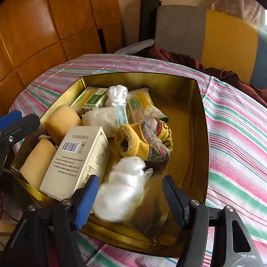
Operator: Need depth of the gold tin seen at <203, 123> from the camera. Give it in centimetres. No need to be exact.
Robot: 15
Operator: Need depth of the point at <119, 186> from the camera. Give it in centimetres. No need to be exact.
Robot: 12
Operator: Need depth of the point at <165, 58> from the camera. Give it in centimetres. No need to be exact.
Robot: 45
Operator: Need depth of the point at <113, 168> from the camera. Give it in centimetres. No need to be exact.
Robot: 13
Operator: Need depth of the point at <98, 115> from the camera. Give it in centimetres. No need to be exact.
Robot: 18
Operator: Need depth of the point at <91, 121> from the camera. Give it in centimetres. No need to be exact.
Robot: 18
